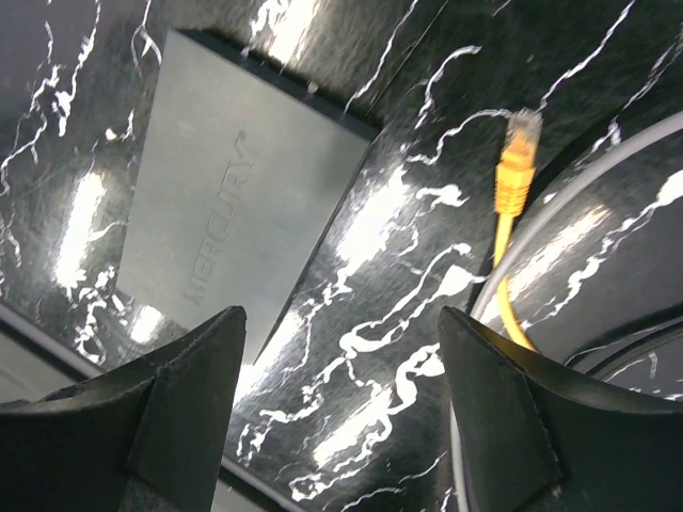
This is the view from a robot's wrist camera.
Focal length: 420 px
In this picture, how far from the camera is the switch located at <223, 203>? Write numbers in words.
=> Eight inches.
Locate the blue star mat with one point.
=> Not in this picture.
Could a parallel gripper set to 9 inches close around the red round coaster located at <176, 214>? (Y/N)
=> No red round coaster visible.
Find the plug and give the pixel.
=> <517, 160>
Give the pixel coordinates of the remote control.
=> Not in this picture.
